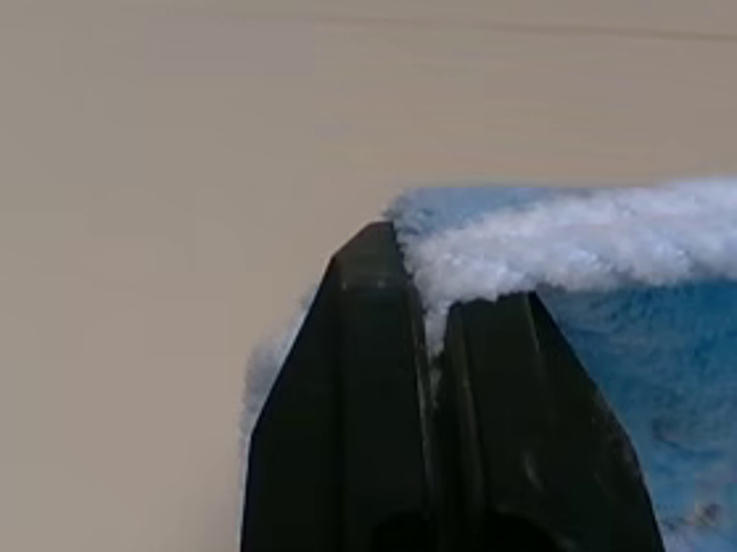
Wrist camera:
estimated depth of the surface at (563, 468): 3.4 inches.
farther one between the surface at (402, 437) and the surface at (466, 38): The surface at (466, 38).
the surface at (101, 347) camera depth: 13.2 inches.
